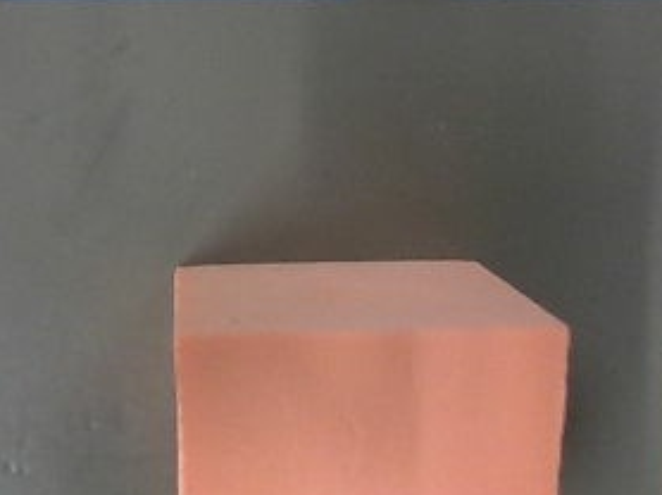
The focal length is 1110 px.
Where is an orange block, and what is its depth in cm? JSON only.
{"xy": [372, 408], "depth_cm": 17.0}
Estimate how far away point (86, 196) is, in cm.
22.3
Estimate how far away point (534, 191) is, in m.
0.22
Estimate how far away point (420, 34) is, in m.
0.22
